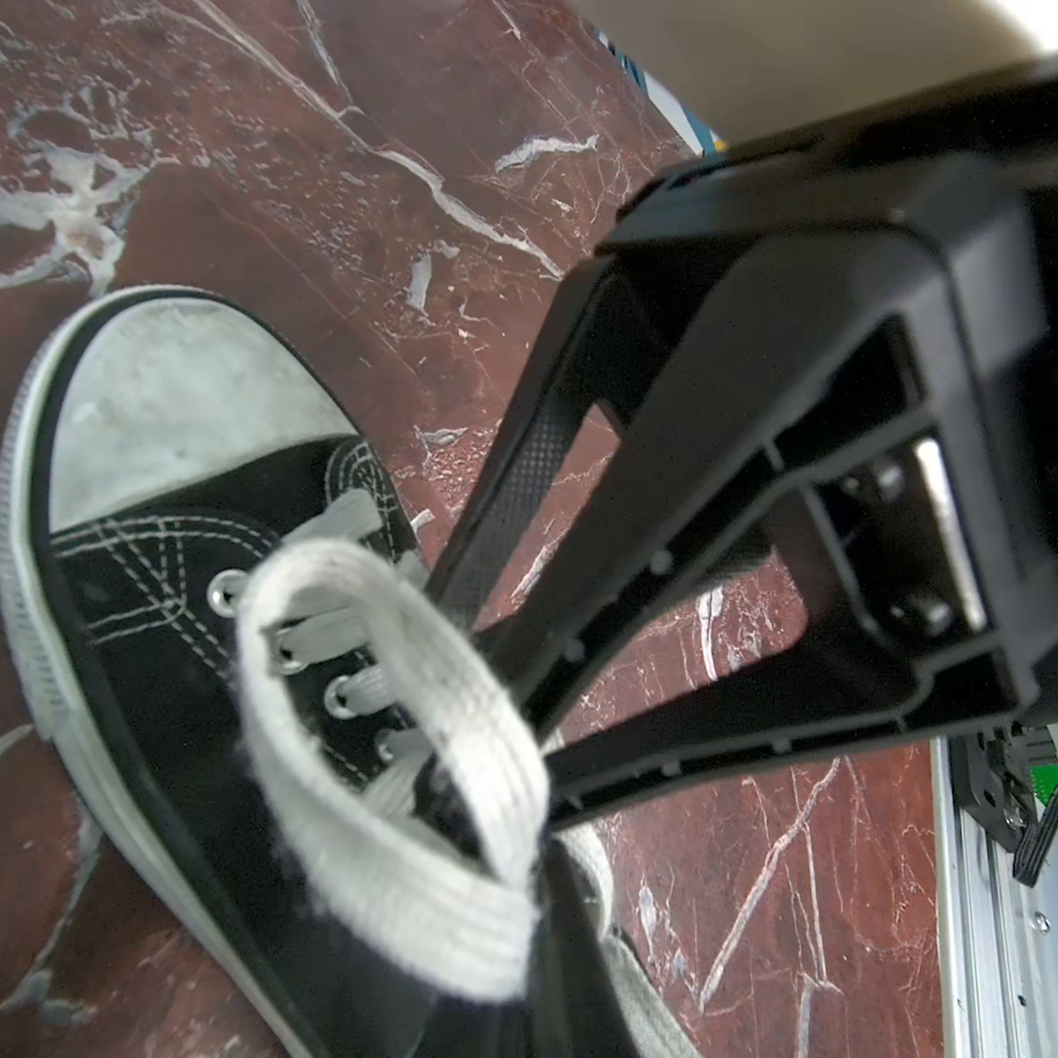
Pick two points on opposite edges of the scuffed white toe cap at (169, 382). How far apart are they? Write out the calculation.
True size ≈ 4.4 cm
Edges: (143, 302), (202, 479)
Size in pixels = sqrt((202 - 143)^2 + (479 - 302)^2) = 187 px
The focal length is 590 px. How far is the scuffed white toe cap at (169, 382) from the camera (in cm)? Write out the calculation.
Depth = focal length * true size / size in pixels = 590 * 4.4 / 187 = 13.9 cm
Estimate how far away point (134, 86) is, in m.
0.208
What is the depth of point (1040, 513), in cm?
7.0
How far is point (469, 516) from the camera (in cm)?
10.2
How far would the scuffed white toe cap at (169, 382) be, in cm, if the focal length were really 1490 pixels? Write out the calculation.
Depth = focal length * true size / size in pixels = 1490 * 4.4 / 187 = 35.1 cm
